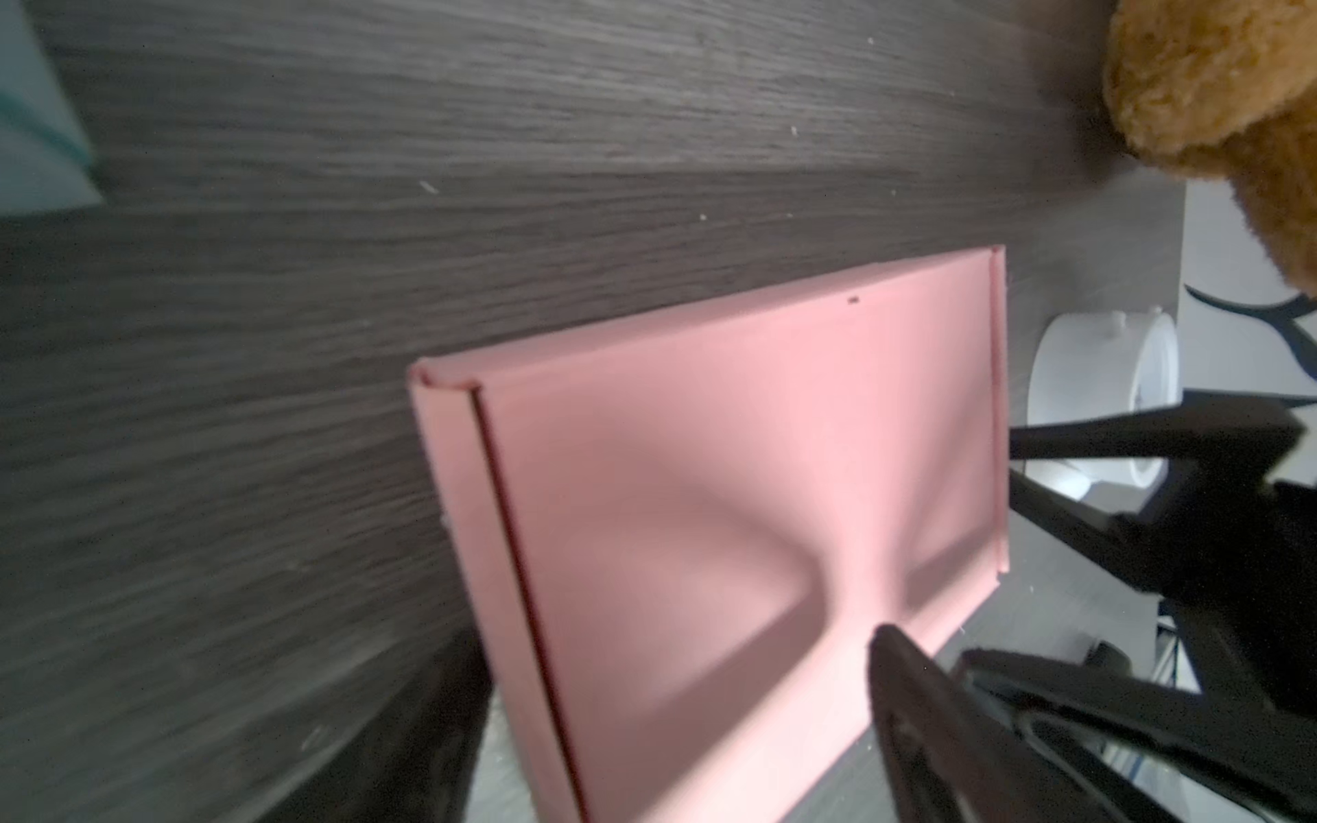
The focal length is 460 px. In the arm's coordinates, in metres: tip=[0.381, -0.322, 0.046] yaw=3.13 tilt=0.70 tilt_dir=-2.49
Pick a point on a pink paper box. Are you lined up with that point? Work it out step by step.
Pink paper box: pixel (720, 478)
Going straight down, the gripper lands at: (671, 659)
Error right in the image ~ 0.001 m
Error up in the image ~ 0.038 m
Image right, in the arm's axes = (cos(yaw), sin(yaw)) = (cos(3.13), sin(3.13)) = (-1.000, 0.012)
Image up, in the arm's axes = (-sin(yaw), cos(yaw)) = (-0.012, -1.000)
Move = error right * image right + error up * image up = 0.001 * (-1.000, 0.012) + 0.038 * (-0.012, -1.000) = (-0.001, -0.038) m
New position = tip + move = (0.381, -0.322) + (-0.001, -0.038) = (0.380, -0.360) m
Length of the move = sqrt((-0.001)**2 + (-0.038)**2) = 0.038 m
Lined up (within 0.02 m)? 0.038 >= 0.02, so no
